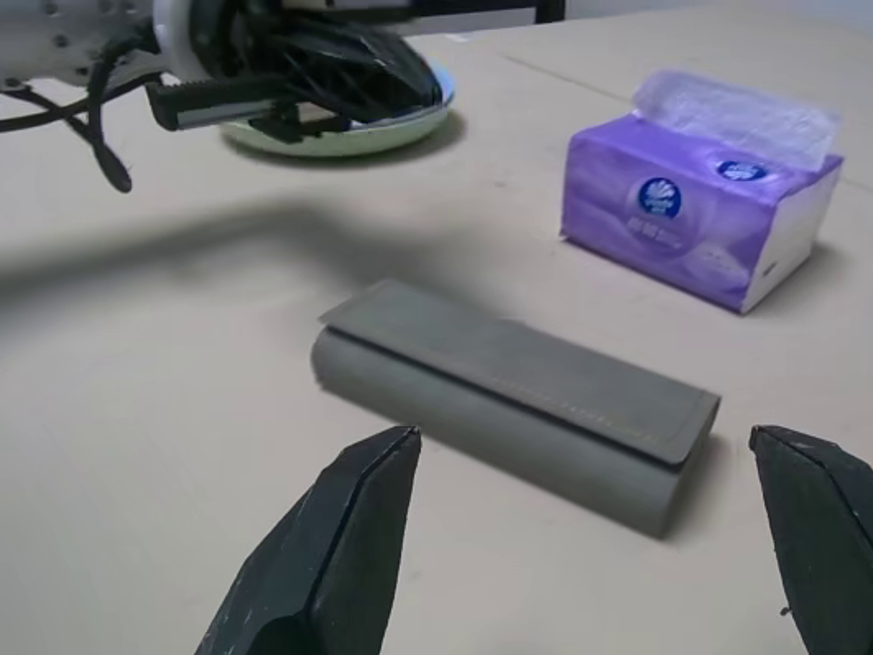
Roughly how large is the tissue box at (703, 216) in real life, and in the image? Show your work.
Physical size ≈ 13.7 cm
Endpoints: (564, 189), (812, 238)
Size in the image = √((812 - 564)² + (238 - 189)²) = 253 px
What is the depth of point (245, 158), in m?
0.459
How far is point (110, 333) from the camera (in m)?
0.289
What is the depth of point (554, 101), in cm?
61.1
